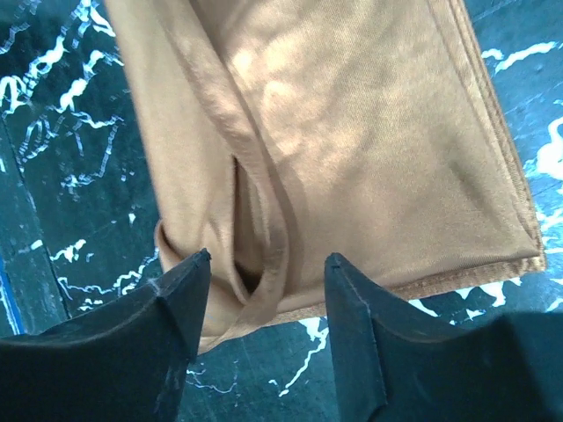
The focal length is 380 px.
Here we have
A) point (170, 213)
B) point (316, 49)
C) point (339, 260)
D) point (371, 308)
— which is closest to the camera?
point (371, 308)

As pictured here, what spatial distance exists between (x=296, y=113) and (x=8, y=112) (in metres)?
0.251

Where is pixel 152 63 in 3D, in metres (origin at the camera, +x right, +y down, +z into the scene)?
(-0.071, -0.081, 0.209)

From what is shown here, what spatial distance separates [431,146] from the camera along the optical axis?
0.155m

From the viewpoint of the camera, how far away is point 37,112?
28.0 cm

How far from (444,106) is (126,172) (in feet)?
0.619

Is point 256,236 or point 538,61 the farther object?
point 256,236

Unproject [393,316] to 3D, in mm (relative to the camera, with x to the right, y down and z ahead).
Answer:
(24, 22, 80)

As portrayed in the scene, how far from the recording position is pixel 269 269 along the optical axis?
18.5 cm

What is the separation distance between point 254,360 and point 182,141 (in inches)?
4.95

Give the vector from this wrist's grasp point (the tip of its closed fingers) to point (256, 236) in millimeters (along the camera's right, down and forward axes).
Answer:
(-6, -7, 41)

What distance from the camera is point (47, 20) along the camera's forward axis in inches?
10.46

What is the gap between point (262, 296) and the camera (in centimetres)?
18.0

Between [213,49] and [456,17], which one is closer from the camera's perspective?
[456,17]

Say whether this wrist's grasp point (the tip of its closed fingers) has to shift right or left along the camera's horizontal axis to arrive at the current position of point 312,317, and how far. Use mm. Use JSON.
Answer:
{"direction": "right", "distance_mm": 23}

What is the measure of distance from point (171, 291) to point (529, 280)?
0.134 m

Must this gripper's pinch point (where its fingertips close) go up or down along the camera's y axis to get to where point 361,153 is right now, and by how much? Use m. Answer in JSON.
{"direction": "up", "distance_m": 0.045}

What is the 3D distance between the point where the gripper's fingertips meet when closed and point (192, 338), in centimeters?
4.2

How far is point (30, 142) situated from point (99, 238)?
100 mm

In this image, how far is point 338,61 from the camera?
0.558 feet

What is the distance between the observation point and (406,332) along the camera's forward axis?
6.7cm

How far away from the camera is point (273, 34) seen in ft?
0.604

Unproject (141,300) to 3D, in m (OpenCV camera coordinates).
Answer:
(-0.034, 0.022, 0.093)

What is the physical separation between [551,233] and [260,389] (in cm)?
16.1

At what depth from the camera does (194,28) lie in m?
0.183

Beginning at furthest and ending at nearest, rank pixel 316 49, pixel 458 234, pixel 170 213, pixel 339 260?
pixel 170 213
pixel 316 49
pixel 458 234
pixel 339 260

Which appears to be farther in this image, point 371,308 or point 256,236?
point 256,236
